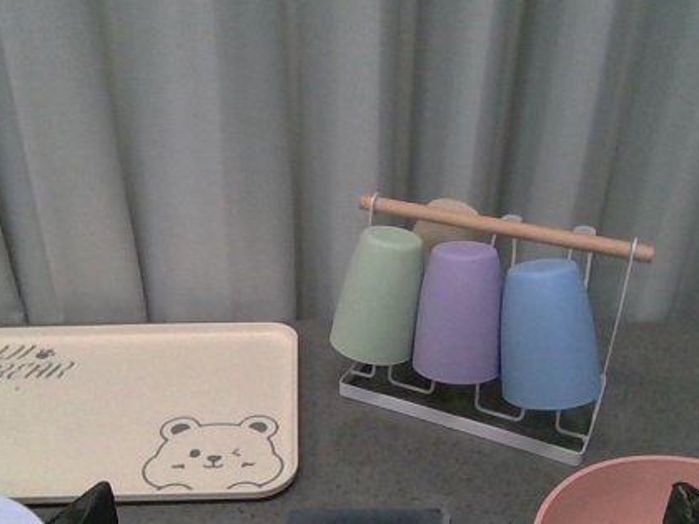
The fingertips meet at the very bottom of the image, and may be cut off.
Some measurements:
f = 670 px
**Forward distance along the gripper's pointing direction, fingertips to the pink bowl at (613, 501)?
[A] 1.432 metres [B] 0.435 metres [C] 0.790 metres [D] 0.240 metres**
[D] 0.240 metres

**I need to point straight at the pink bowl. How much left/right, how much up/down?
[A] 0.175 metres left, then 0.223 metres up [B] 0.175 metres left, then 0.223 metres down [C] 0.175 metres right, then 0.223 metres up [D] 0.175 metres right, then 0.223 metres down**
[D] 0.175 metres right, then 0.223 metres down

